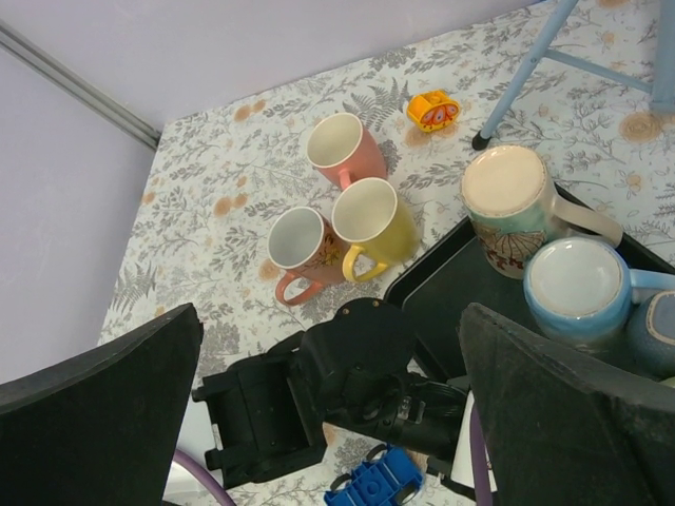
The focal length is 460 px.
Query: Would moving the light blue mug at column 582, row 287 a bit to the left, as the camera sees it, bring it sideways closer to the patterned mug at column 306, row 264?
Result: Yes
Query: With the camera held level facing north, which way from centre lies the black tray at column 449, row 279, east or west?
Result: East
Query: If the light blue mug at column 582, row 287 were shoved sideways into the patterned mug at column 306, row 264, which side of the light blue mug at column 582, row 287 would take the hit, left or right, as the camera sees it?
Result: Left
